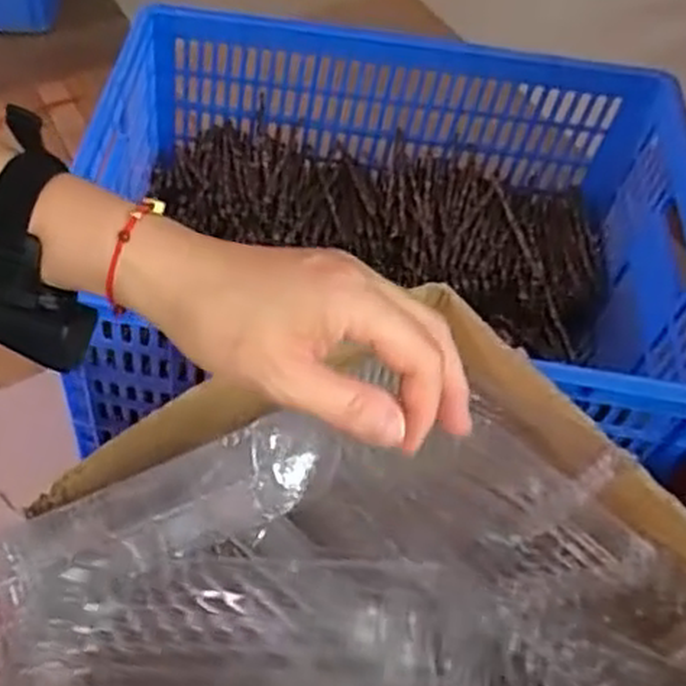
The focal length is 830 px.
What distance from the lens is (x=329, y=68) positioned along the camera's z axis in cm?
102.0

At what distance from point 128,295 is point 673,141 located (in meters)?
0.887

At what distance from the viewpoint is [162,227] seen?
350 mm

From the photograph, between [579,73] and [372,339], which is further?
[579,73]

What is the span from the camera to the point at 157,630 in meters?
0.472

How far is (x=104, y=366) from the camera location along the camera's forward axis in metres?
0.850

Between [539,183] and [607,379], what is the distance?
43.6 cm

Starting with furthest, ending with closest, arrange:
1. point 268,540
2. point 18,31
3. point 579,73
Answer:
point 18,31
point 579,73
point 268,540

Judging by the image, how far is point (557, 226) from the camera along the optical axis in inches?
43.97

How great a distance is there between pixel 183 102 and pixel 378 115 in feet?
0.859

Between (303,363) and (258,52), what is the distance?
776 mm

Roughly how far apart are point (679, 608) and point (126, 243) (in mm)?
435

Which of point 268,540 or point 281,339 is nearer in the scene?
point 281,339

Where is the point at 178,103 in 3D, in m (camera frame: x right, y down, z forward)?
(-0.223, -0.325, 1.068)

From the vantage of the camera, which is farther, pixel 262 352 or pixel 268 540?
pixel 268 540

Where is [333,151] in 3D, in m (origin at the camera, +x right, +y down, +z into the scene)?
(-0.016, -0.262, 1.112)

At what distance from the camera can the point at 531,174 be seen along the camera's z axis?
1125 millimetres

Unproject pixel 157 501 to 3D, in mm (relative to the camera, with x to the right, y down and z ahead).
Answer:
(-95, 78, 419)

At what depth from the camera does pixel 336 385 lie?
1.117ft

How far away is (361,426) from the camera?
1.132ft

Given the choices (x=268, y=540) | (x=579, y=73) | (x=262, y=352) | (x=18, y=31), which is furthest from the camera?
(x=18, y=31)

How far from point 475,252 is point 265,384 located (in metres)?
0.778

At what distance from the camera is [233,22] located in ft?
3.139
